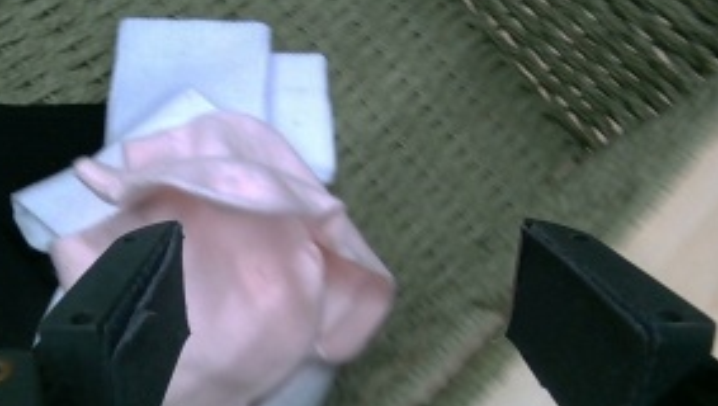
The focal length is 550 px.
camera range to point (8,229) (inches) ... 8
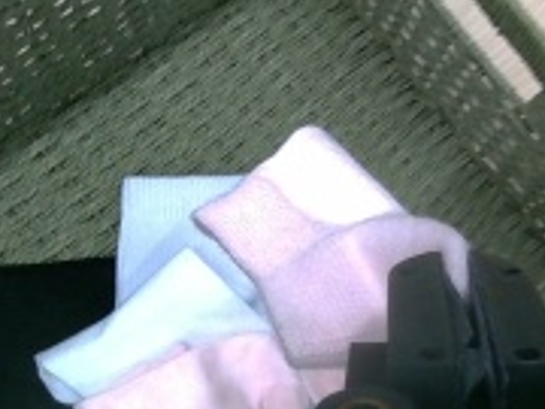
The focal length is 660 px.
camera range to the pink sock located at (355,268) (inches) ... 5
